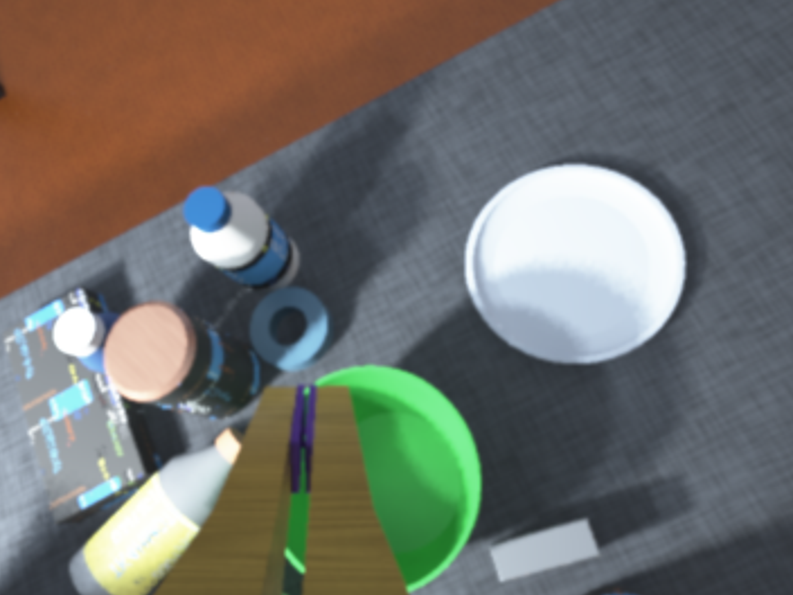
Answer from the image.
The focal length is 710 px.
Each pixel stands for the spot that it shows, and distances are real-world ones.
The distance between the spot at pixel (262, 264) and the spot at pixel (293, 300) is 0.043m.
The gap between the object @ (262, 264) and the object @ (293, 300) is 0.007m.
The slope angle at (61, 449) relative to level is 0°.
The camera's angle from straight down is 19°.
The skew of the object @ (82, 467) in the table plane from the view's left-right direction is 63°.
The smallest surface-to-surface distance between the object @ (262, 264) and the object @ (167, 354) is 0.041m.
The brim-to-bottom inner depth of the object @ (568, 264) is 0.008m.
